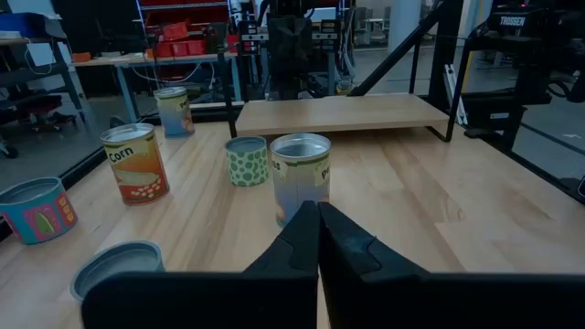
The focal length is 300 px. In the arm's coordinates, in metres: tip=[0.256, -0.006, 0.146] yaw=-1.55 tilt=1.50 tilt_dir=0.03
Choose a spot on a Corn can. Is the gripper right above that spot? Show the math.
Corn can: pixel (135, 164)
Where the gripper would land: below the picture
Error right in the picture ≈ -0.233 m
Error up in the picture ≈ 0.275 m
Picture right, in the arm's axes = (cos(yaw), sin(yaw)) = (cos(-1.55), sin(-1.55)) = (0.021, -1.000)
Picture up, in the arm's axes = (-sin(yaw), cos(yaw)) = (1.000, 0.021)
Move = error right * picture right + error up * picture up = -0.233 * (0.021, -1.000) + 0.275 * (1.000, 0.021) = (0.270, 0.239) m
Target = tip + move = (0.256, -0.006) + (0.270, 0.239) = (0.526, 0.233) m
Length of the move = sqrt(0.270^2 + 0.239^2) = 0.361 m
Lined up (within 0.02 m)? 0.361 >= 0.02, so no
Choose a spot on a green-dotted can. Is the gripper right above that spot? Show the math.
Green-dotted can: pixel (246, 160)
Where the gripper would land: below the picture
Error right in the picture ≈ -0.089 m
Error up in the picture ≈ 0.313 m
Picture right, in the arm's axes = (cos(yaw), sin(yaw)) = (cos(-1.55), sin(-1.55)) = (0.021, -1.000)
Picture up, in the arm's axes = (-sin(yaw), cos(yaw)) = (1.000, 0.021)
Move = error right * picture right + error up * picture up = -0.089 * (0.021, -1.000) + 0.313 * (1.000, 0.021) = (0.311, 0.096) m
Target = tip + move = (0.256, -0.006) + (0.311, 0.096) = (0.567, 0.090) m
Length of the move = sqrt(0.311^2 + 0.096^2) = 0.325 m
Lined up (within 0.02 m)? 0.325 >= 0.02, so no
